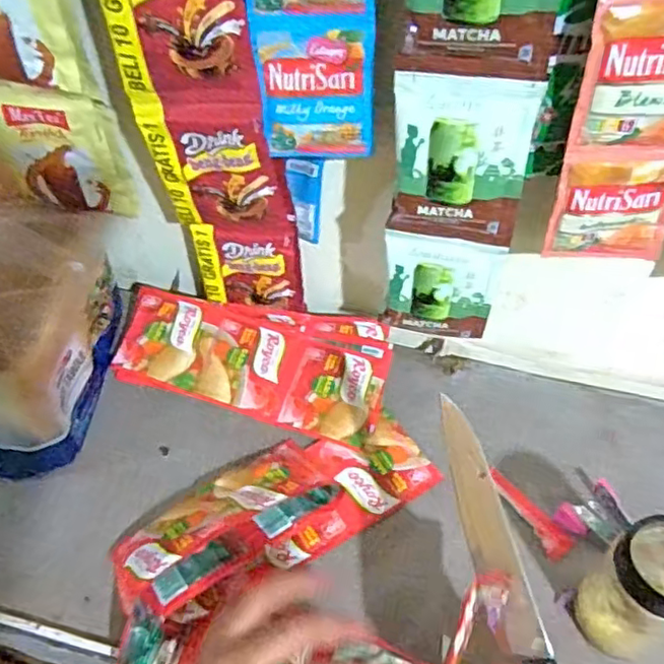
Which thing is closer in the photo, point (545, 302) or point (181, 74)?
point (181, 74)

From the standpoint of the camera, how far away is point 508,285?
52.4 centimetres

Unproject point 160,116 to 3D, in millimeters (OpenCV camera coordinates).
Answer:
(-114, -144, 426)

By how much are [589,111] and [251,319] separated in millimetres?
323

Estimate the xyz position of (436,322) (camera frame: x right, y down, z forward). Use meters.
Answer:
(0.079, -0.007, 0.484)

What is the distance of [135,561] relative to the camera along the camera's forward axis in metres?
0.418

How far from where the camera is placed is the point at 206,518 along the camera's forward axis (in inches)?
17.03

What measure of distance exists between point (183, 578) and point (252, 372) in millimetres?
183

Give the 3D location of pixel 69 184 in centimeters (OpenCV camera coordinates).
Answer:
(-20.9, -11.8, 51.0)

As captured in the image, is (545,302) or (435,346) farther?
(435,346)

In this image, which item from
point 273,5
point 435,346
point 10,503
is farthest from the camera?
point 435,346

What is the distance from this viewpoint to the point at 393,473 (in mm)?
497

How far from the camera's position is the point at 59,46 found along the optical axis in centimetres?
41.3

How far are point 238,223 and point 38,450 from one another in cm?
22.8

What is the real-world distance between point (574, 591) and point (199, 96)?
409 mm

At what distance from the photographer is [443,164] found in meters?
0.386

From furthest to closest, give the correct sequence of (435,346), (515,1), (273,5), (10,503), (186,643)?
1. (435,346)
2. (10,503)
3. (186,643)
4. (273,5)
5. (515,1)

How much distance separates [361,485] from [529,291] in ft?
0.680

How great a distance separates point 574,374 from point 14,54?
1.606ft

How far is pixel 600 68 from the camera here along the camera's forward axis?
0.337 meters

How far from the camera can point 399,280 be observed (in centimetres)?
46.0

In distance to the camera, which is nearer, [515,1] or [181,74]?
[515,1]

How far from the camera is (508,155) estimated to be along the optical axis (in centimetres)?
37.9
